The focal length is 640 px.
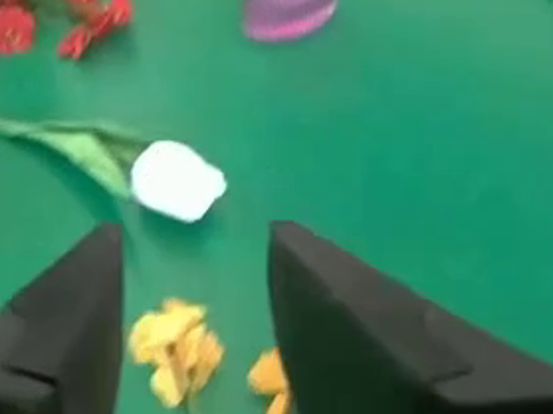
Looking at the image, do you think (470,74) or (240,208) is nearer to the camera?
(240,208)

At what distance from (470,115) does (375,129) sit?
5.5 cm

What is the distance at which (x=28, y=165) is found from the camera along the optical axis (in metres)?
0.36

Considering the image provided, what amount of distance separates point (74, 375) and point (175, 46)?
1.300ft

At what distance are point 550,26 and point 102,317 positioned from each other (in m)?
0.44

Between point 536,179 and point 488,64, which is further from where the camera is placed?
point 488,64

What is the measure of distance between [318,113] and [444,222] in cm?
9.6

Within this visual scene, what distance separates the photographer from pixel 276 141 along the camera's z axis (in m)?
0.38

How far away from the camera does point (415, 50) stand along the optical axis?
0.43 meters

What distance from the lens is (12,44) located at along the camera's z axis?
42.2 cm

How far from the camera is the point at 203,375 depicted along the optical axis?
0.948 feet

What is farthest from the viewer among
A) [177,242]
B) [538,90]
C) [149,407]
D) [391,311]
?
[538,90]

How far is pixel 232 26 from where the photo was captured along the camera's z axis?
0.45 metres

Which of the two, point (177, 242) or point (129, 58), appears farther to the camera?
point (129, 58)

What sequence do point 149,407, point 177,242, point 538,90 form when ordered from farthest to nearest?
point 538,90 > point 177,242 > point 149,407

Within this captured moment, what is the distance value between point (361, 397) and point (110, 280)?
3.3cm

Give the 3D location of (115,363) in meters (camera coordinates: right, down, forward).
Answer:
(-0.022, 0.022, 0.090)

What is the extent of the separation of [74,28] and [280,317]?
15.44 inches

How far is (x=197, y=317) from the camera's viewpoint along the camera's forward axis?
0.987 ft

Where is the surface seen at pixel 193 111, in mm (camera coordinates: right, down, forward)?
(-51, -58, 392)

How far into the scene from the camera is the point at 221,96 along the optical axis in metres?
0.40

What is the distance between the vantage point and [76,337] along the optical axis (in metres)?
0.07

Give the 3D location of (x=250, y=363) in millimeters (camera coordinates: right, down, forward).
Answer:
(-13, 69, 296)
